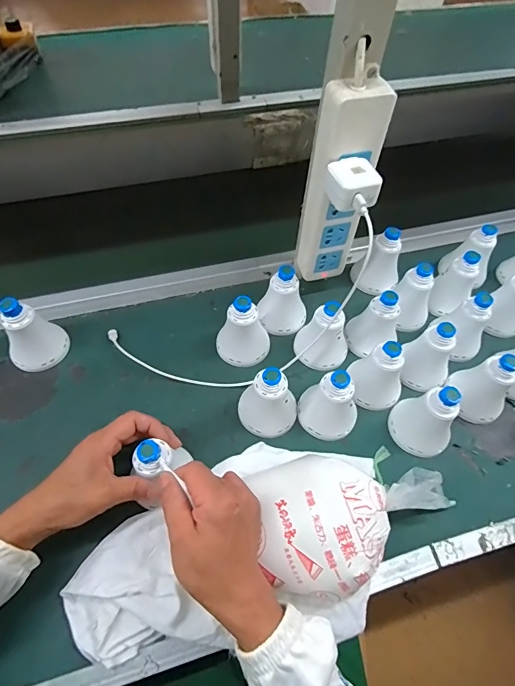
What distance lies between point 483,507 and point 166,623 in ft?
1.04

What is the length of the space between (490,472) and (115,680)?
0.40 m

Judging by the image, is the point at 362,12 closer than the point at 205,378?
Yes

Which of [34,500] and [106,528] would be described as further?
[106,528]

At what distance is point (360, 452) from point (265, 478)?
119mm

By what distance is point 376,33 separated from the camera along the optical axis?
328 mm

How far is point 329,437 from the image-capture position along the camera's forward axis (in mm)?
428

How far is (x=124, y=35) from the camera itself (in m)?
0.96

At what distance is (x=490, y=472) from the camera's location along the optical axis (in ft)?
1.38

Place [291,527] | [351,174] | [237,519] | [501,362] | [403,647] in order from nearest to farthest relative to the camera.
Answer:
1. [237,519]
2. [291,527]
3. [351,174]
4. [501,362]
5. [403,647]

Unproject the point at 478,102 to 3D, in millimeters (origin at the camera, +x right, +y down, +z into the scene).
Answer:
(450, -488, 812)

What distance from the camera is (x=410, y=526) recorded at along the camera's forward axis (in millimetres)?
386

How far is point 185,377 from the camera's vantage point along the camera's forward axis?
47.3cm

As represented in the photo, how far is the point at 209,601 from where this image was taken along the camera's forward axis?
27.5 centimetres

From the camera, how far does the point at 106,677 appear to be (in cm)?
31.8

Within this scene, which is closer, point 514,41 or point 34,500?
point 34,500

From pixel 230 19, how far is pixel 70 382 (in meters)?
0.70

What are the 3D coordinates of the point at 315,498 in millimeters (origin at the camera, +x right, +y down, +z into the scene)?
(48, 129, 330)

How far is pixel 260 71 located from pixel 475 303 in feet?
3.04

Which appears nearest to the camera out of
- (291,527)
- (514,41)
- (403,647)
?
(291,527)

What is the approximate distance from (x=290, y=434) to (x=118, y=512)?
18.9 cm

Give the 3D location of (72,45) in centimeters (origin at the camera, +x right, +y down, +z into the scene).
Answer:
(-43.1, -69.1, 92.1)

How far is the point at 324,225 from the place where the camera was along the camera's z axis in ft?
1.44
